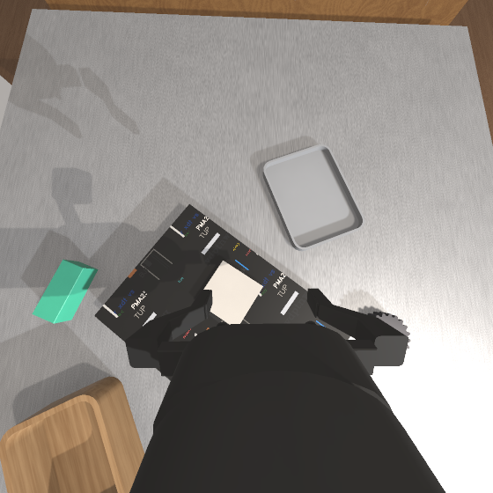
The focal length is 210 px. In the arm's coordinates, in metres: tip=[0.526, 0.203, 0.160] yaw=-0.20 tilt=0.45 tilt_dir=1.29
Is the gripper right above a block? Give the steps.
Block: pixel (65, 291)
Where the gripper would land: (253, 291)
Gap right in the image ~ -0.202 m
Gap up in the image ~ 0.002 m
Image right, in the arm's axes = (cos(yaw), sin(yaw)) = (cos(-0.20), sin(-0.20)) = (0.980, -0.199)
Image up, in the arm's axes = (-sin(yaw), cos(yaw)) = (0.199, 0.980)
Move = gap right * image right + gap up * image up = -0.202 * (0.980, -0.199) + 0.002 * (0.199, 0.980) = (-0.198, 0.042) m
Goal = tip + move = (0.526, 0.203) + (-0.198, 0.042) = (0.328, 0.245) m
Distance to move = sqrt((-0.198)**2 + 0.042**2) = 0.202 m
Lined up (within 0.02 m)? 0.202 >= 0.02, so no
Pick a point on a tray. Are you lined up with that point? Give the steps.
Tray: pixel (312, 197)
Where the gripper would land: (253, 291)
Gap right in the image ~ 0.081 m
Gap up in the image ~ 0.118 m
Image right, in the arm's axes = (cos(yaw), sin(yaw)) = (cos(-0.20), sin(-0.20)) = (0.980, -0.199)
Image up, in the arm's axes = (-sin(yaw), cos(yaw)) = (0.199, 0.980)
Move = gap right * image right + gap up * image up = 0.081 * (0.980, -0.199) + 0.118 * (0.199, 0.980) = (0.103, 0.100) m
Goal = tip + move = (0.526, 0.203) + (0.103, 0.100) = (0.629, 0.303) m
Distance to move = sqrt(0.103**2 + 0.100**2) = 0.144 m
Lined up (within 0.02 m)? 0.144 >= 0.02, so no
